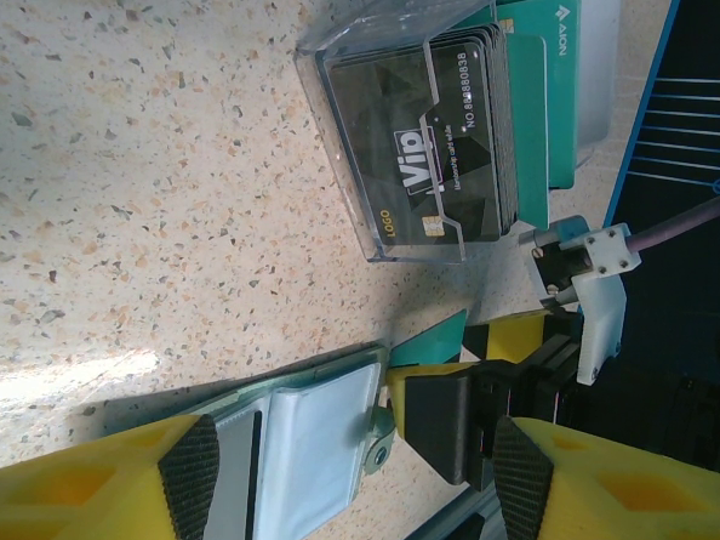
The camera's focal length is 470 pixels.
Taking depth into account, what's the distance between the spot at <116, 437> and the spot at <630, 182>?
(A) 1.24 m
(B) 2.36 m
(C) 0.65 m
C
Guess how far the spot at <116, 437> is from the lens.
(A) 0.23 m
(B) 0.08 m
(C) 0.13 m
B
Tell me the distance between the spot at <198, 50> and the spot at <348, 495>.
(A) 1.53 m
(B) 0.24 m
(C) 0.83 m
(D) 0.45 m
B
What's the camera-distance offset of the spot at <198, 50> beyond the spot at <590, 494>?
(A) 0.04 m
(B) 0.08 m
B
